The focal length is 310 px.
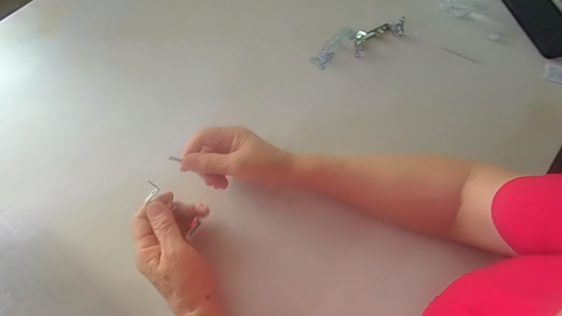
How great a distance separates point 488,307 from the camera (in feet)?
0.857

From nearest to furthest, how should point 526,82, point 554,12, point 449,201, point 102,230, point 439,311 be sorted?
1. point 439,311
2. point 449,201
3. point 102,230
4. point 526,82
5. point 554,12

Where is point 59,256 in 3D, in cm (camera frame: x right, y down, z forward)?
(-29.0, 12.9, 40.4)

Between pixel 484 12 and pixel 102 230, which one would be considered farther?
pixel 484 12

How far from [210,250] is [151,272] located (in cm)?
9.2

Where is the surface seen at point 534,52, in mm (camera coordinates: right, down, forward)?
(435, -181, 529)

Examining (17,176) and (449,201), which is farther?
(17,176)

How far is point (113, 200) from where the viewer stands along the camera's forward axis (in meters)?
0.475

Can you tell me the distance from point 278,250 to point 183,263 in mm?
148

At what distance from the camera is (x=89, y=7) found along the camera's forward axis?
0.613 metres

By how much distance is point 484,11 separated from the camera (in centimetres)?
57.0

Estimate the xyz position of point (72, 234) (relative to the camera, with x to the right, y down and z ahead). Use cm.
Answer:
(-28.7, 10.6, 42.5)

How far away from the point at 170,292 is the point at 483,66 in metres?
0.582

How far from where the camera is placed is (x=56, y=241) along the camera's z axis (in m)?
0.410

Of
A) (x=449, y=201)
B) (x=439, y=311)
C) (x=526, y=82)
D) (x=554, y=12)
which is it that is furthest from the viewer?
(x=554, y=12)

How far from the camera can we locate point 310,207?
42.7 centimetres

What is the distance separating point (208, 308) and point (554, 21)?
0.737 meters

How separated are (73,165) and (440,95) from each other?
656 mm

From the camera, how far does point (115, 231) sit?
0.454 m

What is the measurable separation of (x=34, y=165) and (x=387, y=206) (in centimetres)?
53.0

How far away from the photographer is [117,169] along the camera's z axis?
1.626 ft

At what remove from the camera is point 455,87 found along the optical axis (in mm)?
568

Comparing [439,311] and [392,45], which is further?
[392,45]
